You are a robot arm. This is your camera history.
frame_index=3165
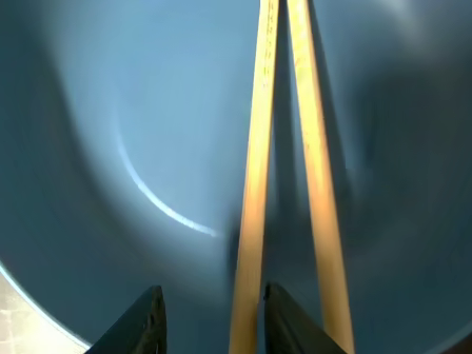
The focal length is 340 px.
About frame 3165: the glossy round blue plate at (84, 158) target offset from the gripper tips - left 5 centimeters, up 2 centimeters and forward 7 centimeters
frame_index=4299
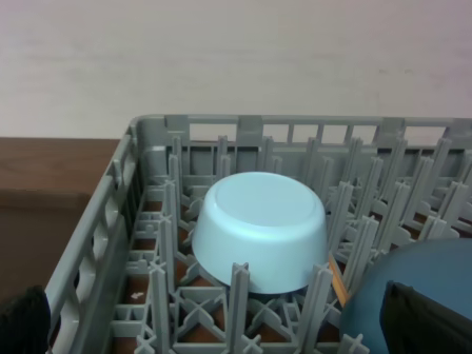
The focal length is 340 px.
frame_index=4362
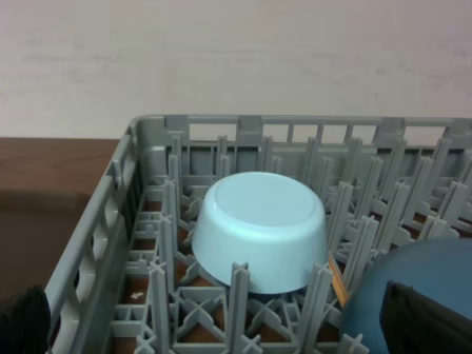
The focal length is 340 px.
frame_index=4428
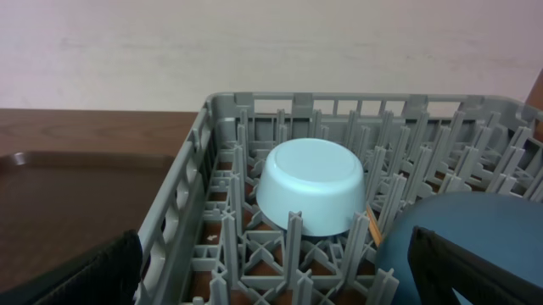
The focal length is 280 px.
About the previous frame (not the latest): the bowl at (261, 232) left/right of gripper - right
